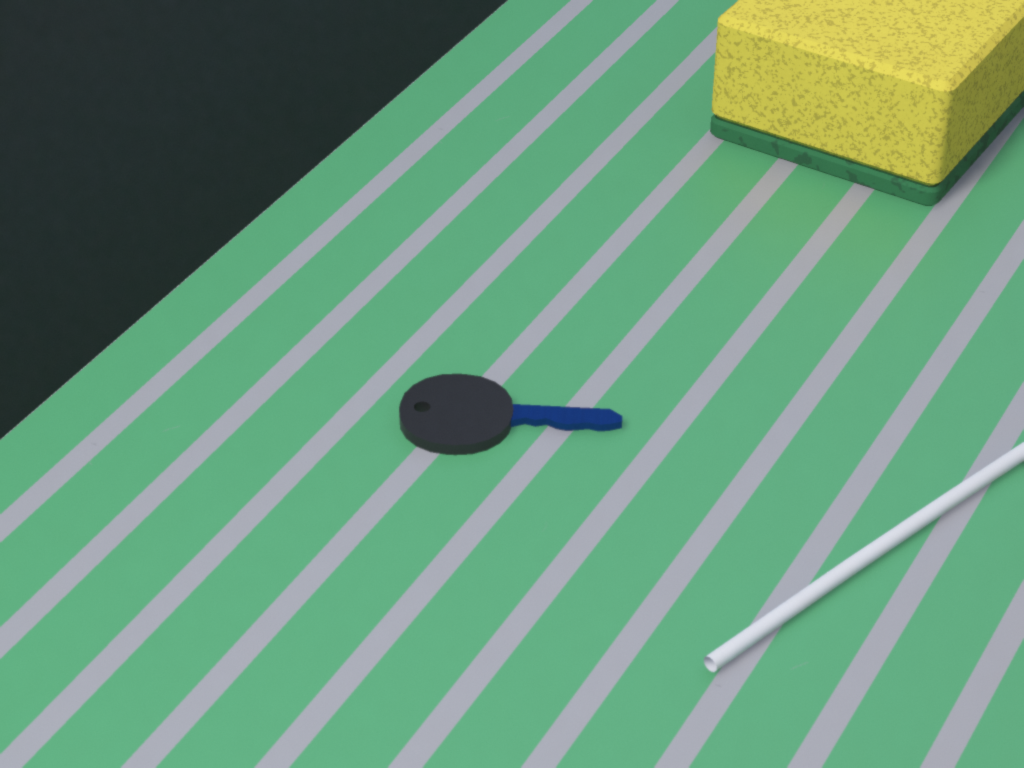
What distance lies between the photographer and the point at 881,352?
1.860ft

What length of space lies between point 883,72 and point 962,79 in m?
0.021

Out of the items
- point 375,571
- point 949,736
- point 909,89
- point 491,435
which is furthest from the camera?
point 909,89

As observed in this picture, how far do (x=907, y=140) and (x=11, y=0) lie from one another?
0.990 feet

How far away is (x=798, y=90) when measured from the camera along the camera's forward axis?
62.0 cm

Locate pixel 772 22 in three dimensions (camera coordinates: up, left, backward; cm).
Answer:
(9.8, -7.1, -62.0)

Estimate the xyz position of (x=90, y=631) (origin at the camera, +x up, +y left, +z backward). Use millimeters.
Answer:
(-53, 90, -487)

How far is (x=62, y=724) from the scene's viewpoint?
1.528 feet

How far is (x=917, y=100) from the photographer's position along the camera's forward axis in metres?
0.601

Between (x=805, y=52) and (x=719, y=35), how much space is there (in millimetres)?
26

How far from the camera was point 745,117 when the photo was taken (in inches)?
25.01

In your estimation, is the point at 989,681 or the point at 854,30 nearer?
the point at 989,681

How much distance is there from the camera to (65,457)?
1.748 ft

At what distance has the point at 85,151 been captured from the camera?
79.8cm

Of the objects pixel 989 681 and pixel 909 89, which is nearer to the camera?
pixel 989 681

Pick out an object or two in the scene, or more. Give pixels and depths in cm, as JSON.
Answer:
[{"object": "key", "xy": [482, 415], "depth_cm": 54.1}]

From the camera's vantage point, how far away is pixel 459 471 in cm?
53.0

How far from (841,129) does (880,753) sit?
215mm
